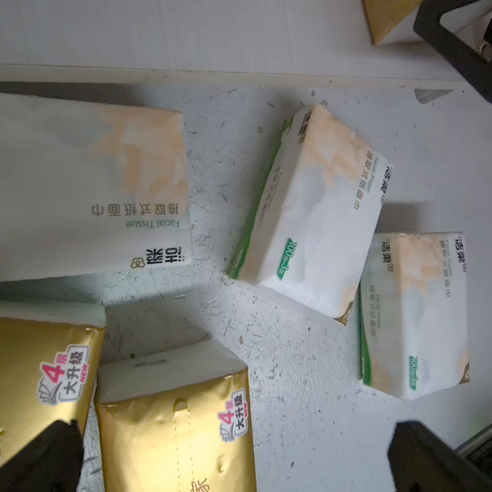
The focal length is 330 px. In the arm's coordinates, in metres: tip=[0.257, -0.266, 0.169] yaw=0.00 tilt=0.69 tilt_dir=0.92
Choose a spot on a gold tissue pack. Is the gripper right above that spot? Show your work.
Gold tissue pack: pixel (171, 400)
Spot straight below the gripper: (139, 340)
Error right in the image ≈ 0.005 m
Error up in the image ≈ -0.018 m
Image right, in the arm's axes = (cos(yaw), sin(yaw)) = (cos(0.00), sin(0.00)) = (1.000, 0.000)
Image up, in the arm's axes = (-sin(yaw), cos(yaw)) = (0.000, 1.000)
Move = error right * image right + error up * image up = 0.005 * (1.000, 0.000) + (-0.018) * (0.000, 1.000) = (0.005, -0.018) m
Target = tip + move = (0.257, -0.266) + (0.005, -0.018) = (0.262, -0.284) m
Length of the move = sqrt(0.005^2 + (-0.018)^2) = 0.019 m
Lined up (within 0.02 m)? 0.019 < 0.02, so yes
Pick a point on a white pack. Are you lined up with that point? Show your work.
White pack: pixel (315, 214)
Spot straight below the gripper: (139, 340)
Error right in the image ≈ 0.109 m
Error up in the image ≈ 0.083 m
Image right, in the arm's axes = (cos(yaw), sin(yaw)) = (cos(0.00), sin(0.00)) = (1.000, 0.000)
Image up, in the arm's axes = (-sin(yaw), cos(yaw)) = (0.000, 1.000)
Move = error right * image right + error up * image up = 0.109 * (1.000, 0.000) + 0.083 * (0.000, 1.000) = (0.109, 0.083) m
Target = tip + move = (0.257, -0.266) + (0.109, 0.083) = (0.366, -0.183) m
Length of the move = sqrt(0.109^2 + 0.083^2) = 0.137 m
Lined up (within 0.02 m)? 0.137 >= 0.02, so no
